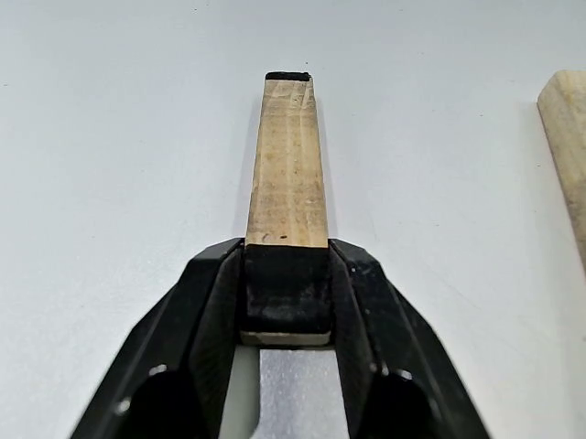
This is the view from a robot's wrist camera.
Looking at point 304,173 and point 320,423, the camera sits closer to point 320,423.
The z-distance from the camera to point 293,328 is 7.9cm.
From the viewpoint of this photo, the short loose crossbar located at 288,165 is 11.3cm away.
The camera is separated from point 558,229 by 11.7cm.
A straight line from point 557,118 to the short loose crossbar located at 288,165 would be 13.5cm long.
